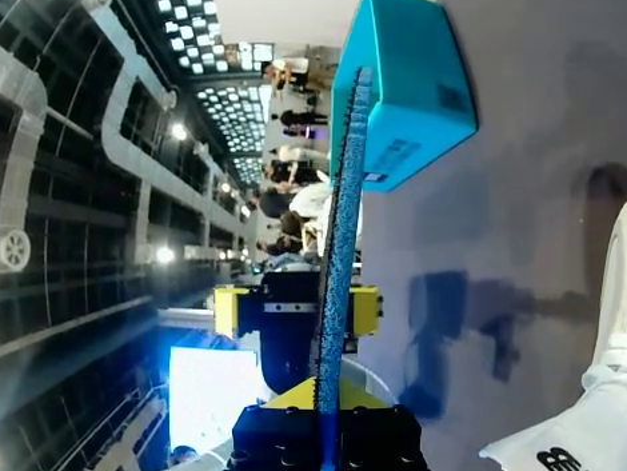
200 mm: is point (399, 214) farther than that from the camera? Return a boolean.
true

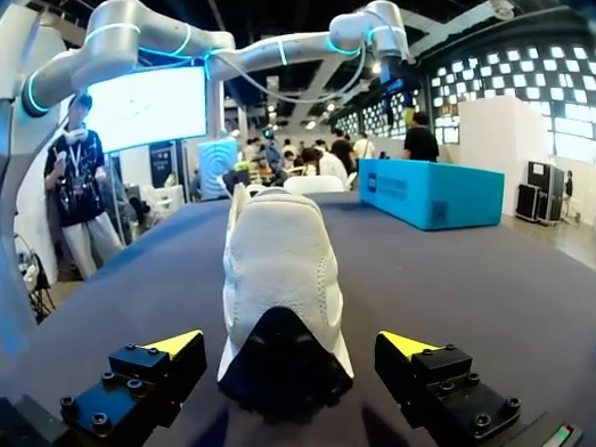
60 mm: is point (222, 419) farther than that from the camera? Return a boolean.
true

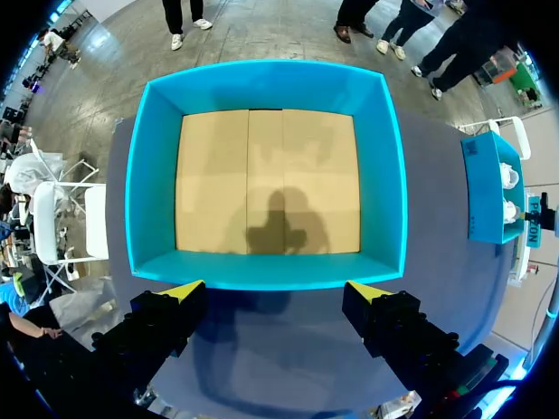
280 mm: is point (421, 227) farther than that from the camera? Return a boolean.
true

